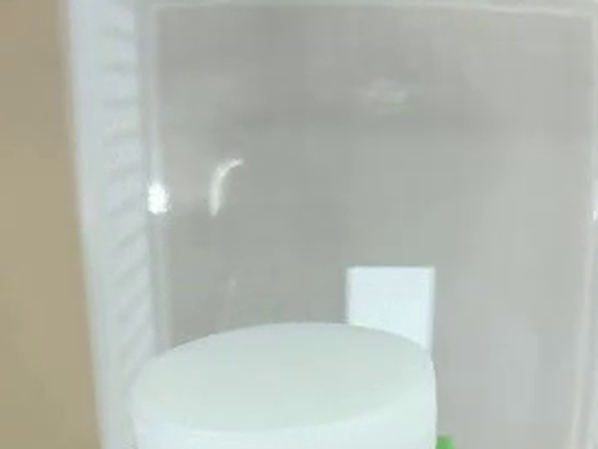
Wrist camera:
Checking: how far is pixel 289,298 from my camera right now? About 32.0 cm.
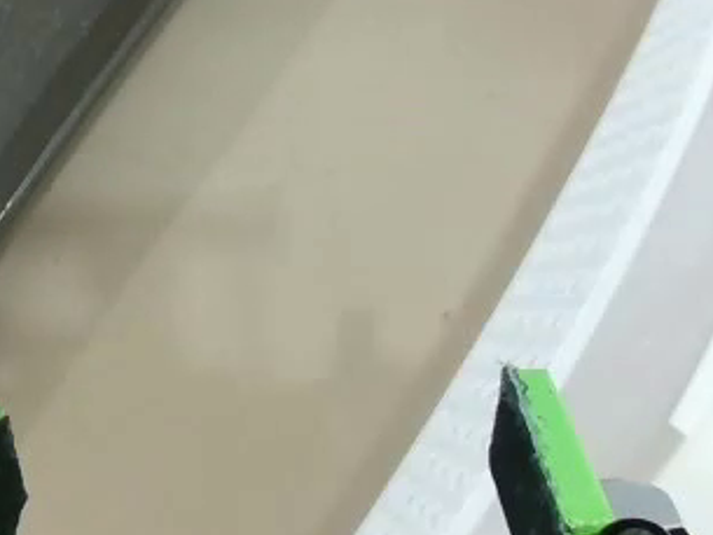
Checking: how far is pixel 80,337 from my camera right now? About 23.5 cm.
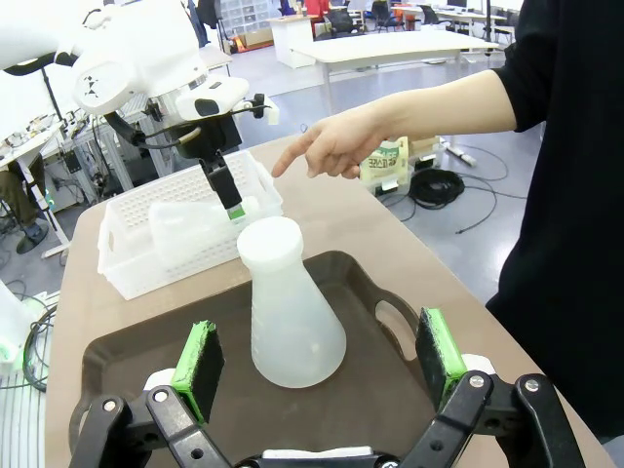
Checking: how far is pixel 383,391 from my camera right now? About 33.3 cm.
